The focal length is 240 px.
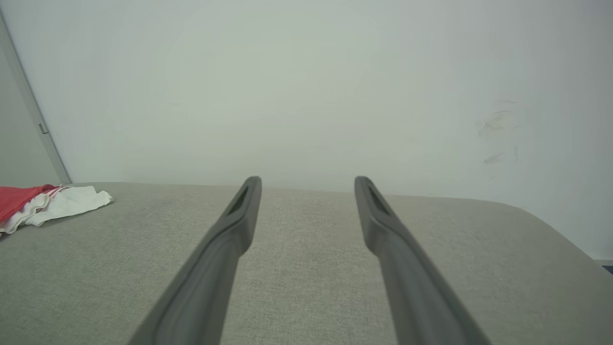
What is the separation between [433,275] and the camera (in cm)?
6.3

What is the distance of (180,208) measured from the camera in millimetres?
427

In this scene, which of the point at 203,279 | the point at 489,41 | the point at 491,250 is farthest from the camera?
the point at 489,41

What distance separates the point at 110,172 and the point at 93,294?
2.394 feet

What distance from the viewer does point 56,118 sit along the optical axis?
0.766 metres

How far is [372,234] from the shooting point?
0.083 meters

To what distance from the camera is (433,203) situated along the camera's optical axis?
44.0cm

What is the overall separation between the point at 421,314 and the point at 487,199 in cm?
74.6

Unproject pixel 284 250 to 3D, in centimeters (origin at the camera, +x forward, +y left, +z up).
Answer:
(31.4, 2.7, -10.9)

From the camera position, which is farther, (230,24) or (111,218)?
(230,24)

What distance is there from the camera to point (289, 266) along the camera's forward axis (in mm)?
289

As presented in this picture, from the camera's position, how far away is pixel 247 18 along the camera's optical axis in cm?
56.5

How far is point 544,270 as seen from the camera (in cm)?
27.9

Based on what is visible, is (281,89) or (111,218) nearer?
(111,218)

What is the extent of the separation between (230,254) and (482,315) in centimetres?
28.0

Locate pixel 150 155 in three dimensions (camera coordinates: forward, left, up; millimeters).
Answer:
(756, 504, 47)

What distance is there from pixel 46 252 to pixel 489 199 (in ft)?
3.072

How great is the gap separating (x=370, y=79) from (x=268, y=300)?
1.722ft

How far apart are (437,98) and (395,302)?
61.3 cm

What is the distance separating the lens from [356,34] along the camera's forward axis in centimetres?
54.1

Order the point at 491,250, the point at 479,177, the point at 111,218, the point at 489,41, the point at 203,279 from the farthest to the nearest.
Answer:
1. the point at 479,177
2. the point at 489,41
3. the point at 111,218
4. the point at 491,250
5. the point at 203,279

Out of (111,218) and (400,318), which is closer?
(400,318)

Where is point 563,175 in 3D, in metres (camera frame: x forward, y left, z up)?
(0.574, -0.676, -0.016)
